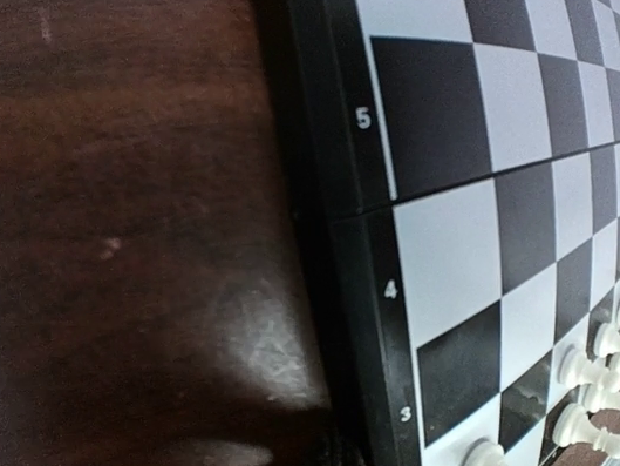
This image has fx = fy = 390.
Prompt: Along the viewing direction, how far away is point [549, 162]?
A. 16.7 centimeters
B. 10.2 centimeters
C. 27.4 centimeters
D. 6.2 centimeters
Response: B.

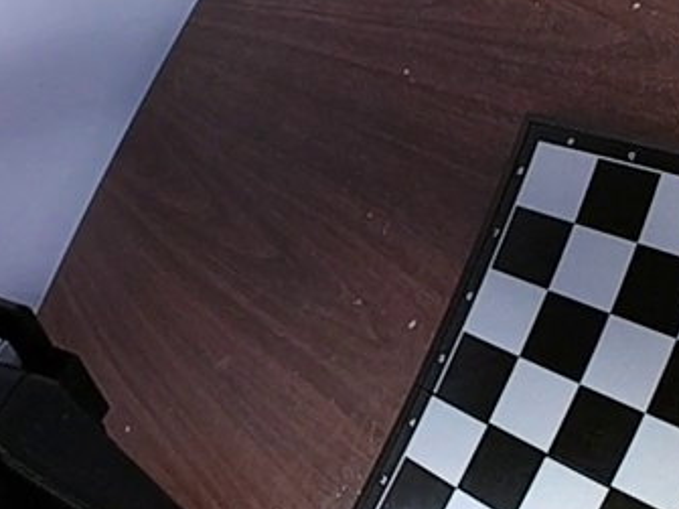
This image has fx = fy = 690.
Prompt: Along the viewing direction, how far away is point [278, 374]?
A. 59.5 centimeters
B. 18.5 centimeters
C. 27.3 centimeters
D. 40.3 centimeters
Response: D.

